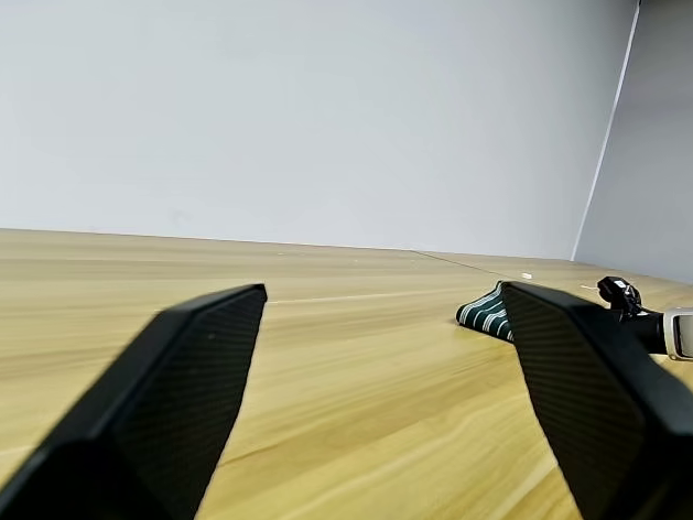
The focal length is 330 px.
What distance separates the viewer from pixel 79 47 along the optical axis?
0.503 m

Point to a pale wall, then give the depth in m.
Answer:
[326, 106], 0.745 m

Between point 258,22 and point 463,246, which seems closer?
point 258,22

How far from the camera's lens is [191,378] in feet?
0.201

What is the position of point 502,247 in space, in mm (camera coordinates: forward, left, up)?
(1140, -541, 43)

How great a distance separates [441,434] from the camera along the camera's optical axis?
20.4 centimetres

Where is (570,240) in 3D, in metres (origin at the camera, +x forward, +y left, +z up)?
(1.327, -0.902, 0.077)

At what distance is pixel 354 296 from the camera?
0.472 m

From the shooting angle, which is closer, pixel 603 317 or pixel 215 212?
pixel 603 317

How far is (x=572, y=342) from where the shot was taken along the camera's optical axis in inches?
2.44

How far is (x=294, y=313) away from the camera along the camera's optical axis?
1.216 feet

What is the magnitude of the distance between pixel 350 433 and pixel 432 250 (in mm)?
849

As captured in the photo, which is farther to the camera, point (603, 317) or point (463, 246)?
point (463, 246)

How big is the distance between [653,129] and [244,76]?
141.9cm

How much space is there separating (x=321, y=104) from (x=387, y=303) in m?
0.492

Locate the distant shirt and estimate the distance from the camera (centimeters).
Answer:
(486,314), 40.0 centimeters

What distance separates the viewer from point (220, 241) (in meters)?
0.684

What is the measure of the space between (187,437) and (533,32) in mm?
1297

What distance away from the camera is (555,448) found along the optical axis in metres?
0.069
